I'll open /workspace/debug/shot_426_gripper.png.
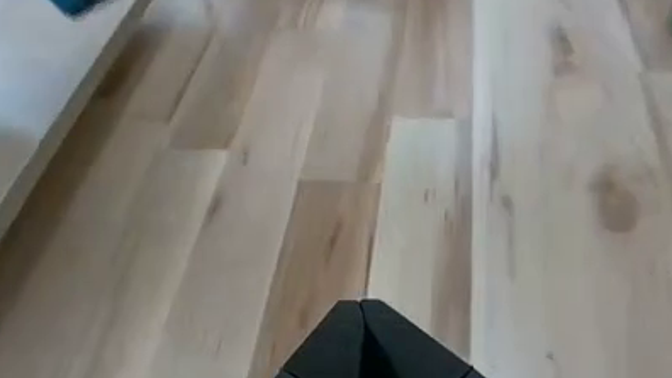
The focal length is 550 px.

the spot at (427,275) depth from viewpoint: 24.1 centimeters
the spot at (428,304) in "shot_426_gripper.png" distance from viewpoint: 23.1 centimeters
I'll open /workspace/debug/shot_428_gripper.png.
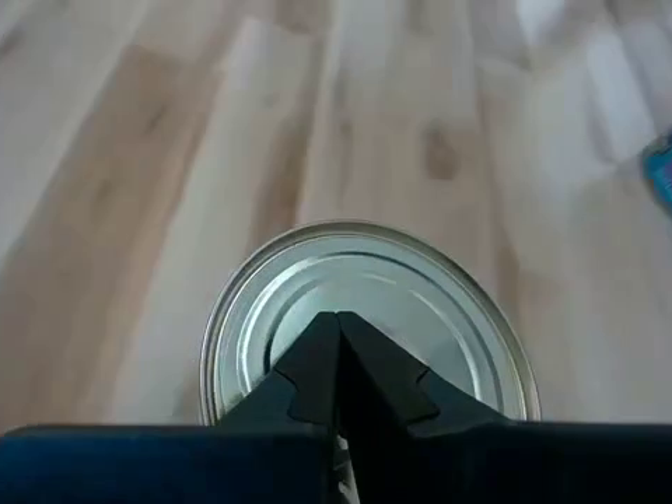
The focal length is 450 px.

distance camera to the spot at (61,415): 11.6 centimeters
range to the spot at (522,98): 27.0 centimeters
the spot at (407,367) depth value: 7.6 centimeters
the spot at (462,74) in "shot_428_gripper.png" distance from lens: 26.2 centimeters
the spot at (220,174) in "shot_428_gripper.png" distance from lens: 17.2 centimeters
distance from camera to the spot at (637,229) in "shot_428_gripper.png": 24.5 centimeters
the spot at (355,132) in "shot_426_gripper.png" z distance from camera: 30.7 centimeters
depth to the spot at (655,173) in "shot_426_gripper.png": 26.8 centimeters
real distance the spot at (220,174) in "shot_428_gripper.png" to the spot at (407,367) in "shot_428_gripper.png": 12.2 centimeters
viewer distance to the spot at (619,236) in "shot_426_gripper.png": 24.5 centimeters
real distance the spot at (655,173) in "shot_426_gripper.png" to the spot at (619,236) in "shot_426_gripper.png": 4.5 centimeters
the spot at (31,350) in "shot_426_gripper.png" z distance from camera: 23.3 centimeters
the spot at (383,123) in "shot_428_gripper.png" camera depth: 21.8 centimeters
